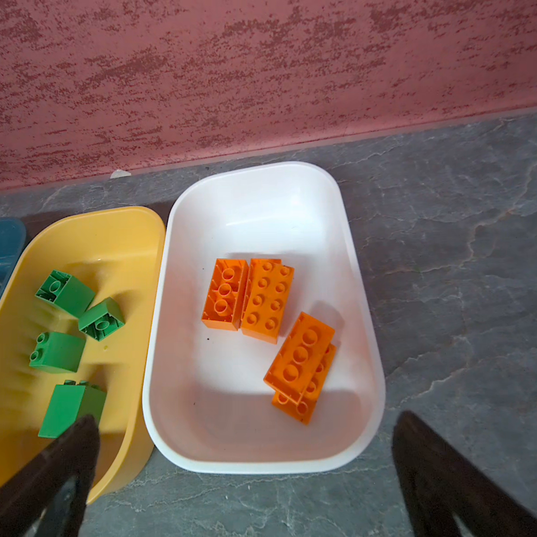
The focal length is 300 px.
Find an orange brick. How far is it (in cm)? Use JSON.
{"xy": [296, 364], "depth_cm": 24.4}
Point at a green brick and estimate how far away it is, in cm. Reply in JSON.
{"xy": [63, 289], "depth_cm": 30.7}
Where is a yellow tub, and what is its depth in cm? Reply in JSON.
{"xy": [104, 247], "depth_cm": 36.0}
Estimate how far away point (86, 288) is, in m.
0.331
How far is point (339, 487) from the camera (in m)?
0.217
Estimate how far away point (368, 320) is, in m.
0.206
